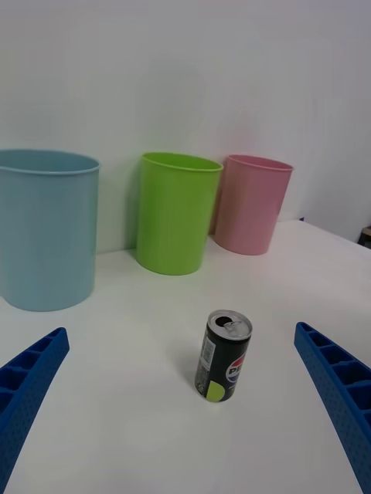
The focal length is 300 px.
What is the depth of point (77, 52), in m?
0.483
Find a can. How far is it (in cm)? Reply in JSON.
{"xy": [226, 340], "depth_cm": 33.0}
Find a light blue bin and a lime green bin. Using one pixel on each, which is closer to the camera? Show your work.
Light blue bin: pixel (48, 214), depth ≈ 40.6 cm
Lime green bin: pixel (177, 203), depth ≈ 56.2 cm
Comparison: 40.6 < 56.2
Answer: light blue bin
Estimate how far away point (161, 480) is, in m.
0.282
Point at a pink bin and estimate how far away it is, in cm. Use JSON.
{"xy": [251, 197], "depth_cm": 71.2}
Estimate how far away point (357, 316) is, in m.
0.583
